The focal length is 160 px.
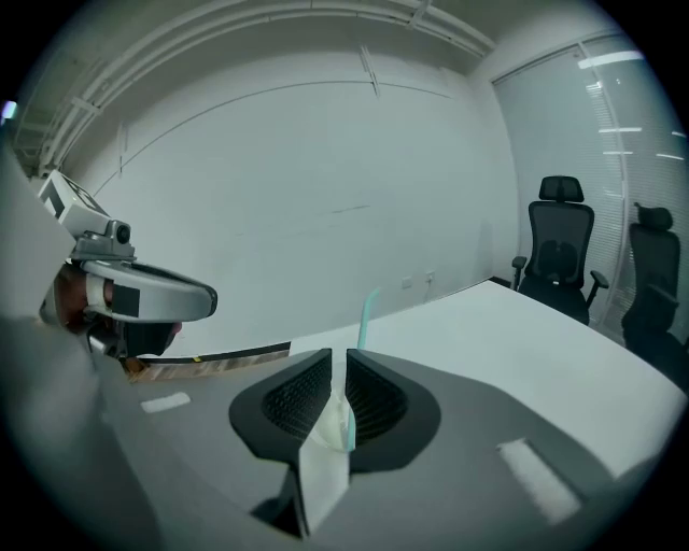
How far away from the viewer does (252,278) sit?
1.122 m

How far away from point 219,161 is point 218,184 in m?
0.169

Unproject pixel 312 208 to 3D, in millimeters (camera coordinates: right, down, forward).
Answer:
(-217, -443, 1052)

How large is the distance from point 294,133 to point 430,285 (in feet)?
5.280

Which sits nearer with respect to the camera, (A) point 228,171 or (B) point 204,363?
(A) point 228,171

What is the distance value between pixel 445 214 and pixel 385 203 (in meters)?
0.548

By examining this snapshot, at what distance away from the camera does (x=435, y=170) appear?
3.537ft

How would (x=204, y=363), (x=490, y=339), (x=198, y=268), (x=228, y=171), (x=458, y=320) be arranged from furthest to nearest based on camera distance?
(x=204, y=363)
(x=198, y=268)
(x=228, y=171)
(x=458, y=320)
(x=490, y=339)

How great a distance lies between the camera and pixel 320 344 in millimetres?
308

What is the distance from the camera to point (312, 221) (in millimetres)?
1076

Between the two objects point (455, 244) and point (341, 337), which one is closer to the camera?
point (341, 337)

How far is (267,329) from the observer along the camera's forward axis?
1259 mm

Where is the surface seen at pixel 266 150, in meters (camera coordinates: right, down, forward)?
(-0.530, -0.837, 0.885)

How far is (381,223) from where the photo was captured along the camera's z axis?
3.758 feet

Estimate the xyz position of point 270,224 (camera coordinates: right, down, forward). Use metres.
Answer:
(-0.509, -0.337, 1.039)

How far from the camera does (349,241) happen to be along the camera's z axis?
1152 mm

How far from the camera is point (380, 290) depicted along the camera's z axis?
129.7 cm

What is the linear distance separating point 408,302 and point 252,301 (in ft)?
4.301

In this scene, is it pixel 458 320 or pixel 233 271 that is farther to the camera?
pixel 233 271

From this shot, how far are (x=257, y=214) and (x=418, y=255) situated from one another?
1254 mm

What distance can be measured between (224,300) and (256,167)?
3.418 feet

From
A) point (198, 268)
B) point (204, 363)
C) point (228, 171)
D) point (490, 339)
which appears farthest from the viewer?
point (204, 363)

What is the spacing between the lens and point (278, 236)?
1070mm
